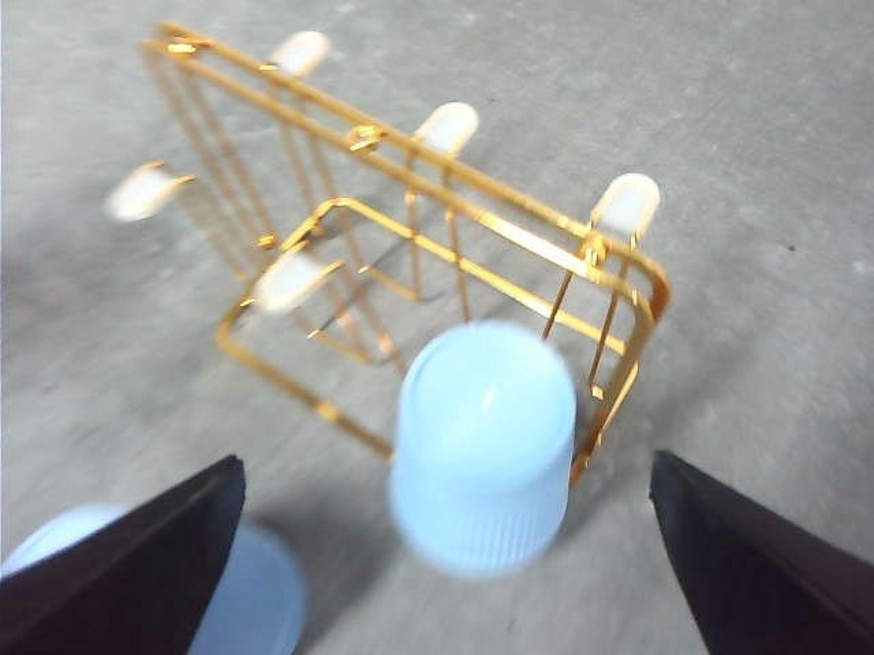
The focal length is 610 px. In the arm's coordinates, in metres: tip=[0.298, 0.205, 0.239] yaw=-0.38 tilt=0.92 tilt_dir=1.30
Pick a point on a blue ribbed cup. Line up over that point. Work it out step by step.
Blue ribbed cup: pixel (486, 412)
Spot straight below the gripper: (504, 605)
Error right in the picture ≈ 0.004 m
Error up in the picture ≈ 0.037 m
Picture right, in the arm's axes = (cos(yaw), sin(yaw)) = (cos(-0.38), sin(-0.38)) = (0.929, -0.371)
Picture up, in the arm's axes = (-sin(yaw), cos(yaw)) = (0.371, 0.929)
Move = error right × picture right + error up × picture up = 0.004 × (0.929, -0.371) + 0.037 × (0.371, 0.929) = (0.017, 0.033) m
Target = tip + move = (0.298, 0.205) + (0.017, 0.033) = (0.315, 0.238) m
Distance to move = √(0.017² + 0.033²) = 0.037 m
Lined up before the move (within 0.02 m)? 0.037 ≥ 0.02, so no
